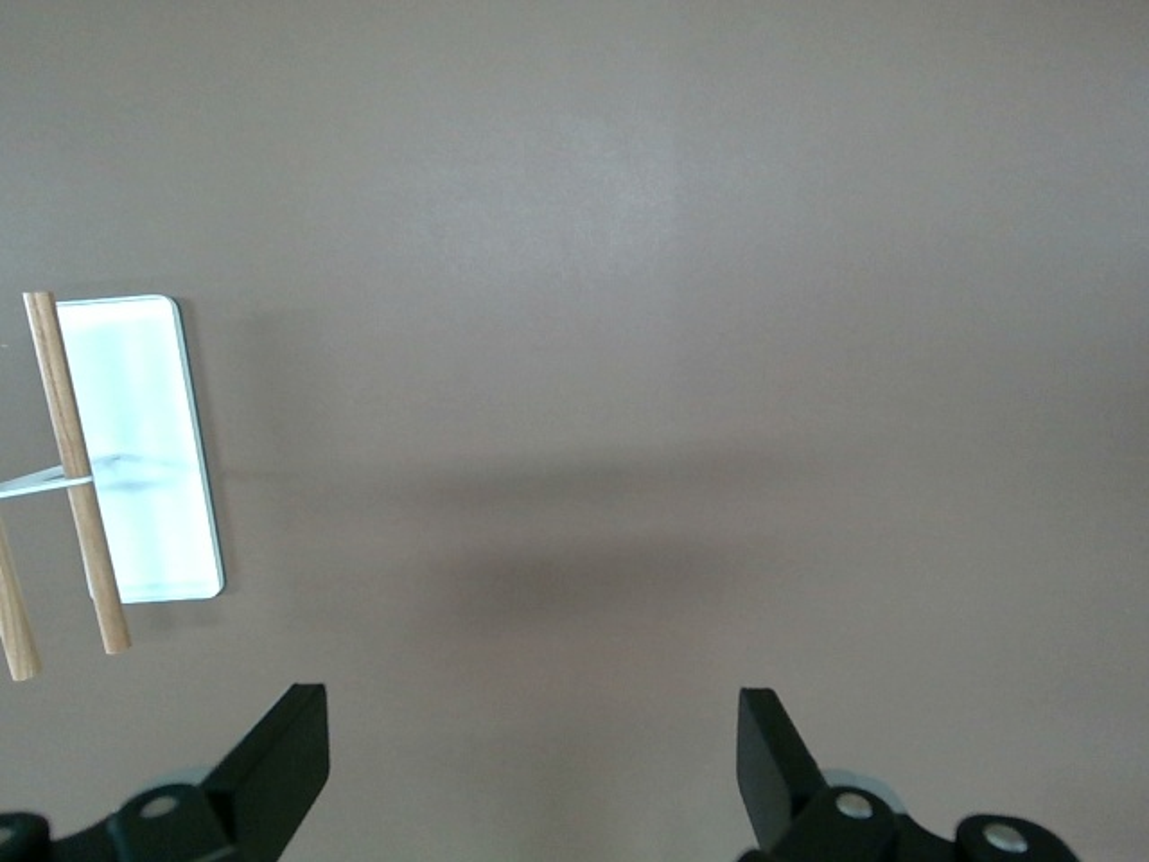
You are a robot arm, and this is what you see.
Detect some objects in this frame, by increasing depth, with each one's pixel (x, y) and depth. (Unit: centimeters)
1. wooden stick: [42, 309], 42.1 cm
2. wooden stick: [15, 633], 43.2 cm
3. white rectangular tray: [128, 365], 52.1 cm

